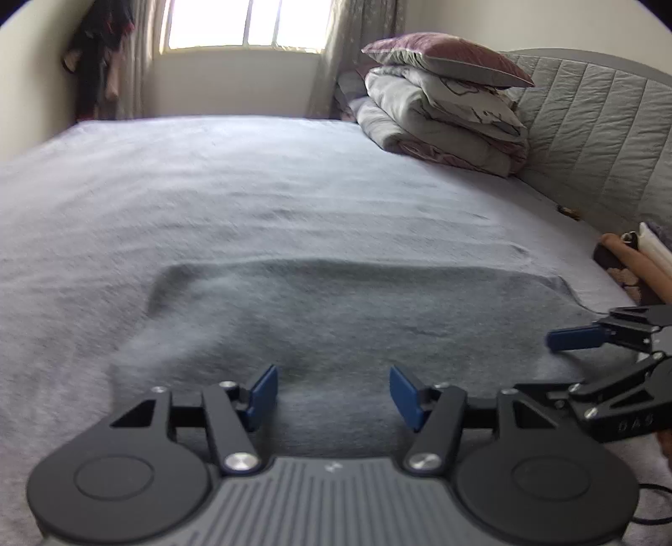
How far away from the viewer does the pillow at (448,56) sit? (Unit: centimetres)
63.4 cm
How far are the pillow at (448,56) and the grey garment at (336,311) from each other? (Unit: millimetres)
845 mm
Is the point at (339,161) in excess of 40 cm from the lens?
Yes
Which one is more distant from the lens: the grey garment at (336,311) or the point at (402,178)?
The point at (402,178)
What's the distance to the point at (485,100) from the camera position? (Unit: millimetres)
741 mm
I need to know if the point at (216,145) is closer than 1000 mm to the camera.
Yes
